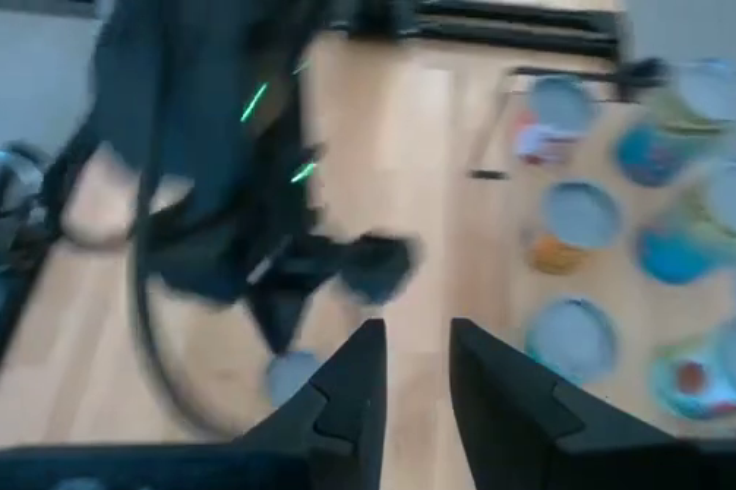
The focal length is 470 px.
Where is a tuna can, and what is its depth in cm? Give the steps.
Pixel: (571, 334)
Edges: (537, 315), (615, 362)
Apparent size = sqrt((615 - 537)^2 + (362 - 315)^2) = 91 px
Actual size: about 6.6 cm
Depth = focal length * actual size / apparent size = 470 * 6.6 / 91 = 34.1 cm
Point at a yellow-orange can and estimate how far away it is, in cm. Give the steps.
Pixel: (581, 212)
Edges: (564, 273), (590, 182)
Apparent size = sqrt((590 - 564)^2 + (273 - 182)^2) = 95 px
Actual size: about 7.9 cm
Depth = focal length * actual size / apparent size = 470 * 7.9 / 95 = 39.1 cm
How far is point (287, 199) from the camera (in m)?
0.27
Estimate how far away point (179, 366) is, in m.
0.51
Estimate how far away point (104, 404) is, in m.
0.50
